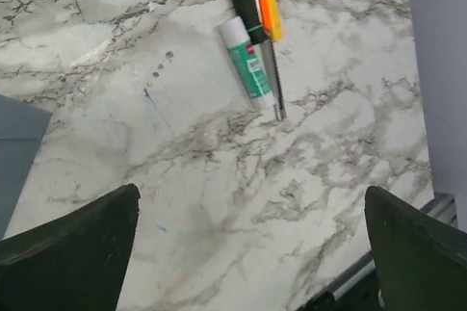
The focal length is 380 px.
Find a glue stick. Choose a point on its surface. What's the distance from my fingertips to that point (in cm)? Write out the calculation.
Where the fingertips would meet: pixel (251, 195), depth ≈ 14.9 cm
Glue stick: pixel (247, 63), depth ≈ 32.2 cm
Ahead = object depth − fingertip depth = 32.2 − 14.9 = 17.3 cm
Right of the fingertips ≈ -1.1 cm
Down from the fingertips ≈ -9.0 cm
Straight-line distance = √(ahead² + right² + down²) = √(17.3² + (-1.1)² + (-9.0)²) = 19.5 cm
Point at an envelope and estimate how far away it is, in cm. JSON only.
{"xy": [1, 130], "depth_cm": 22.2}
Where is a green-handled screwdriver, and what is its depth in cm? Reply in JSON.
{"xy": [245, 8], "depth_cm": 32.0}
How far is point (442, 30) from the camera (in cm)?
52.3
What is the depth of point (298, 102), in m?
0.384
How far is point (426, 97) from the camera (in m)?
0.567
